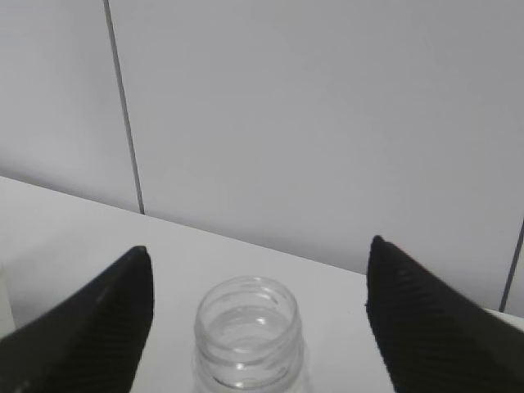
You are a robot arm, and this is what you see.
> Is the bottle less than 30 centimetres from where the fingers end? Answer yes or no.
Yes
